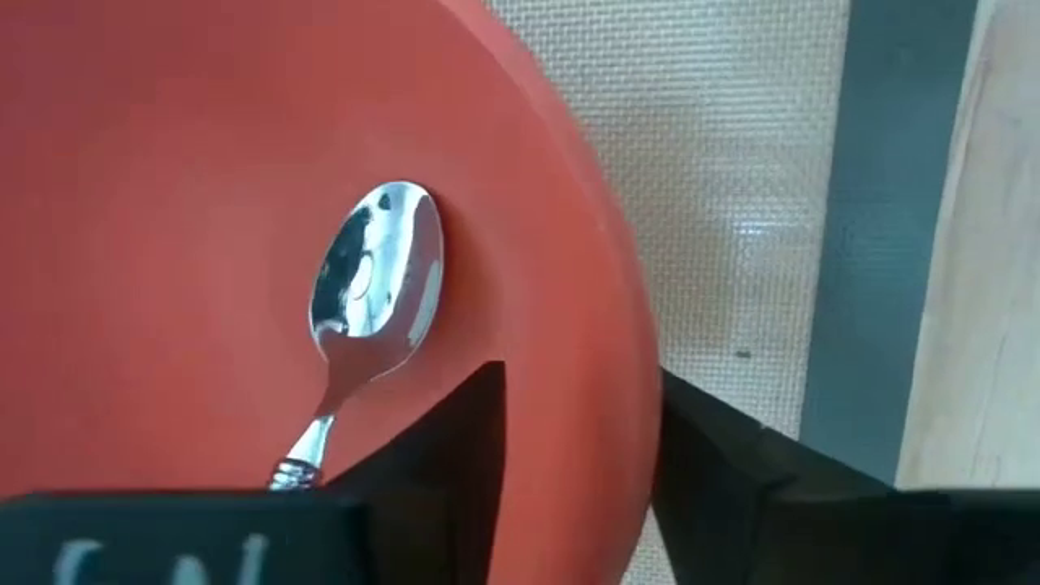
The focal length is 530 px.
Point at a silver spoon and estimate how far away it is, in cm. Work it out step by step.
Position in the image: (377, 280)
Endpoints: (311, 328), (414, 352)
Span in pixels = sqrt((414 - 311)^2 + (352 - 328)^2) = 106 px
Physical span: about 2.6 cm
Distance from the camera = focal length * physical span / span in pixels = 530 * 2.6 / 106 = 13.0 cm
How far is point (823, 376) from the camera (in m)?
0.135
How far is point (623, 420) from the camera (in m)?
0.087
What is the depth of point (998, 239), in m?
0.121
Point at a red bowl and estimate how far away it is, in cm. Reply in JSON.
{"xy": [194, 194], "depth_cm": 13.9}
